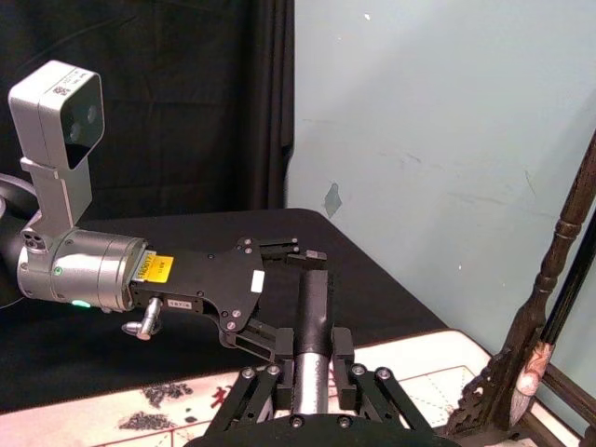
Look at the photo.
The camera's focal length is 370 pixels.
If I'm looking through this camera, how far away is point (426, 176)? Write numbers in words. forty-nine centimetres
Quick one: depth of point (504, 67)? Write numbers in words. thirty-seven centimetres
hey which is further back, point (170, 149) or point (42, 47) point (170, 149)
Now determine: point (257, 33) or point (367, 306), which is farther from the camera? point (257, 33)
